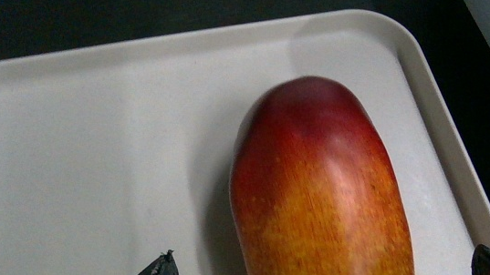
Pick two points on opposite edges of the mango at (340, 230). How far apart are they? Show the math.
Real size ≈ 5.4 cm
Edges: (243, 252), (404, 216)
Apparent size = √((404 - 243)² + (252 - 216)²) = 165 px
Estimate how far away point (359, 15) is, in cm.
20.7
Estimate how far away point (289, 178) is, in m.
0.12
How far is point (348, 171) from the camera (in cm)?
11.5
